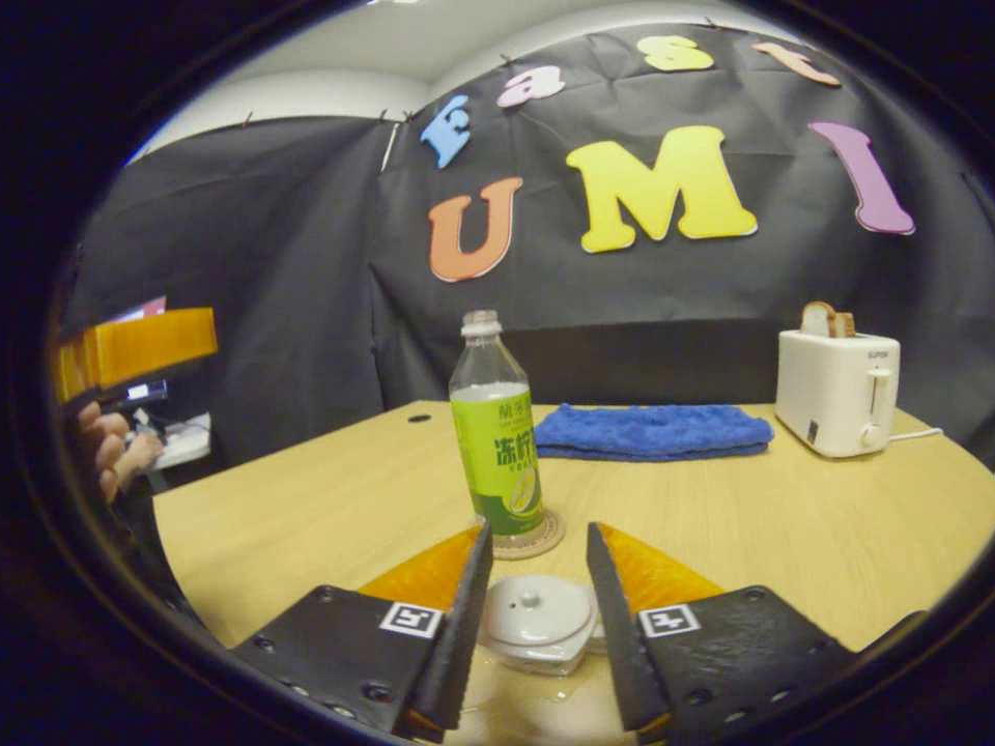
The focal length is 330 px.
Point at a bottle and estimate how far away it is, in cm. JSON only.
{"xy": [487, 384], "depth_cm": 21.4}
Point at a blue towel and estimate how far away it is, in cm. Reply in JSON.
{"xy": [640, 433], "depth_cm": 44.1}
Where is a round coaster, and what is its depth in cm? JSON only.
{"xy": [543, 540], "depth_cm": 24.7}
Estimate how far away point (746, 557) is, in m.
0.180
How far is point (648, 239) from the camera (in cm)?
56.3
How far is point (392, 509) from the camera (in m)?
0.316
